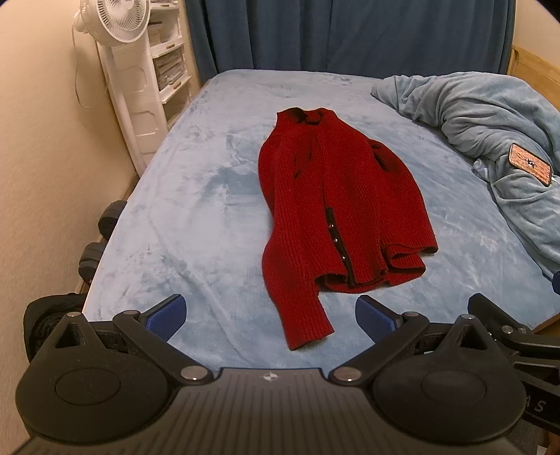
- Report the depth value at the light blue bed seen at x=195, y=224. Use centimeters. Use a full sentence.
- The z-distance from the camera to the light blue bed seen at x=195, y=224 is 49.4 cm.
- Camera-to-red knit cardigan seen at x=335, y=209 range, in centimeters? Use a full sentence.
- The distance between the lens and the red knit cardigan seen at x=335, y=209 is 49.2 cm.
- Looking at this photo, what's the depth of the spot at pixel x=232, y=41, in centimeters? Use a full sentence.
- The estimated depth of the spot at pixel x=232, y=41 from the camera is 113.7 cm.
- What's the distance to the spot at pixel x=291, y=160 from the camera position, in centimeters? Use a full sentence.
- The camera sees the spot at pixel x=291, y=160 at a depth of 51.2 cm.
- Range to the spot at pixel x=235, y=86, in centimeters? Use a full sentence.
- The camera is separated from the spot at pixel x=235, y=86 by 108.7 cm.
